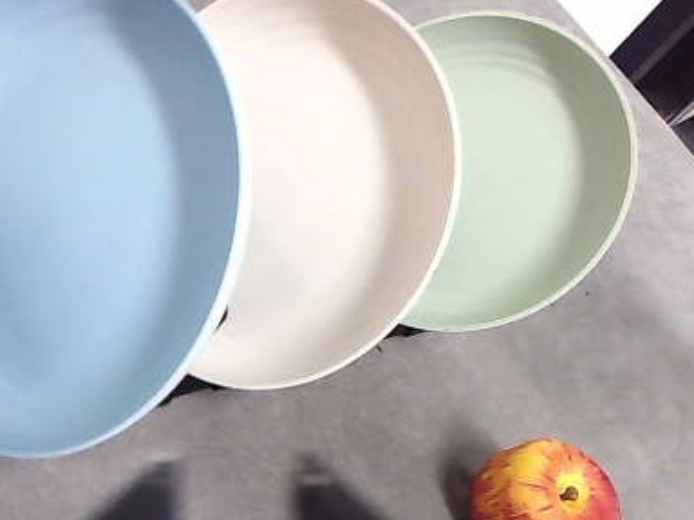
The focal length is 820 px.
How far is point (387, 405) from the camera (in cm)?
50.2
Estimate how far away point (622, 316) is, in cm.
67.2
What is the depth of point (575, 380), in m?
0.60
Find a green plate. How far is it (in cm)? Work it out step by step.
Pixel: (532, 165)
Endpoints: (515, 320), (530, 19)
Size in the image = √((530 − 515)² + (320 − 19)²) = 301 px
Physical size ≈ 18.3 cm
Distance from the camera = focal length × physical size ÷ size in the image = 820 × 18.3 ÷ 301 = 49.9 cm
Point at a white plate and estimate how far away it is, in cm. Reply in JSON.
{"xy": [340, 179], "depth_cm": 40.2}
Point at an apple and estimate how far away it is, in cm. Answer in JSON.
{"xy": [548, 508], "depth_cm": 43.2}
